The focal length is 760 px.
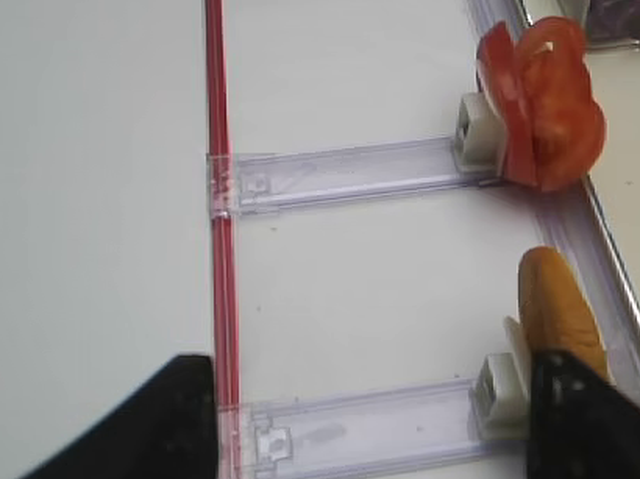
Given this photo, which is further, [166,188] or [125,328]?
[166,188]

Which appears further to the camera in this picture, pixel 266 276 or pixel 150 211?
pixel 150 211

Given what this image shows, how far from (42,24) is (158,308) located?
0.717 feet

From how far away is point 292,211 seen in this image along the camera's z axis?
1.307ft

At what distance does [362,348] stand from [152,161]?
0.159m

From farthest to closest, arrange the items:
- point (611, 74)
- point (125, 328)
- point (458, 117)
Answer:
1. point (611, 74)
2. point (458, 117)
3. point (125, 328)

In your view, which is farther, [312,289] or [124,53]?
[124,53]

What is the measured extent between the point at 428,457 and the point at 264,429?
0.072 m

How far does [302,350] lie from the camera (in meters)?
0.356

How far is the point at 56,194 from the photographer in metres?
0.412

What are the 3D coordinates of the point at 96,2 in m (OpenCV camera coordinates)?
(-0.140, -0.149, 0.491)

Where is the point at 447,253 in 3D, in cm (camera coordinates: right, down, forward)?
(6.4, 0.7, 37.9)

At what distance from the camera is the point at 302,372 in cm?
35.0

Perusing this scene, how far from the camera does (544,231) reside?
0.382 meters

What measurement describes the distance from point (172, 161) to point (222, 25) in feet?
0.348

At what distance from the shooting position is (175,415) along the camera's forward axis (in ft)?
0.318

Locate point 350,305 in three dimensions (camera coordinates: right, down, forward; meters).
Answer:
(0.015, 0.032, 0.367)

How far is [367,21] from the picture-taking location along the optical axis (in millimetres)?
470

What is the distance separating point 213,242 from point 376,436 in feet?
0.423

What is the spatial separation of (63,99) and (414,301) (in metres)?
0.236

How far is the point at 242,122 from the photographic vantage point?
432 millimetres

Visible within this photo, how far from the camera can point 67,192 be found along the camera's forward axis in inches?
16.23

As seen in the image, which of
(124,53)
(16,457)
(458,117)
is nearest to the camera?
(16,457)
